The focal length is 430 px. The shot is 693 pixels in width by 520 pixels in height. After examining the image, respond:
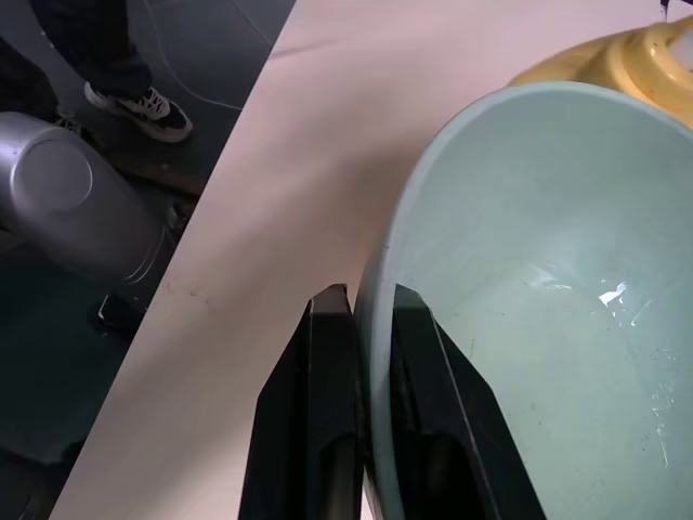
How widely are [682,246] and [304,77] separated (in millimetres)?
248

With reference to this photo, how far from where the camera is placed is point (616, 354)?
14.3 centimetres

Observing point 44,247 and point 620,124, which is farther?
point 44,247

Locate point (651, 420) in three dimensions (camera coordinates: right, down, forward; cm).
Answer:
(10.2, 5.3, 13.9)

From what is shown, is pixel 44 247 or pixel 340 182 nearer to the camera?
pixel 340 182

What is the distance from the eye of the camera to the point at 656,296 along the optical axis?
0.143 metres

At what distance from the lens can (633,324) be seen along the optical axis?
0.477ft

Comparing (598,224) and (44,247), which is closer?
(598,224)

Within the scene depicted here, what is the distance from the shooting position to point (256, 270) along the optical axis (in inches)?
9.36

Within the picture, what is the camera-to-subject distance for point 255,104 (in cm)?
28.6

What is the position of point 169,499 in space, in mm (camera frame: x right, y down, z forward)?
(-76, 107, 188)

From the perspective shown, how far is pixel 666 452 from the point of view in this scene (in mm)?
135

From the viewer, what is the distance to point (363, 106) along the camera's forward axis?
299 mm

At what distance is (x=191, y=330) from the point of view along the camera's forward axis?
0.218m

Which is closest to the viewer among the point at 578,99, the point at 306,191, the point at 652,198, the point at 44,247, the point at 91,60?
the point at 578,99

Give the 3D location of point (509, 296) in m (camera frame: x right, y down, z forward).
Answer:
(0.055, 0.012, 0.138)

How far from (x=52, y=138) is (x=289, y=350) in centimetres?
35.8

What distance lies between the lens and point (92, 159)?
1.184 ft

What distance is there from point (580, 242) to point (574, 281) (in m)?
0.014

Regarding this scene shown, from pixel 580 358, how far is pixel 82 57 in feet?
3.443

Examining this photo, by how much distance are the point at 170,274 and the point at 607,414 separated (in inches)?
8.05

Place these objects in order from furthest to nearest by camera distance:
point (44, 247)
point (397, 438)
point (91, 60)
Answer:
point (91, 60)
point (44, 247)
point (397, 438)

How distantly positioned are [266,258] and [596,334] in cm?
16.4
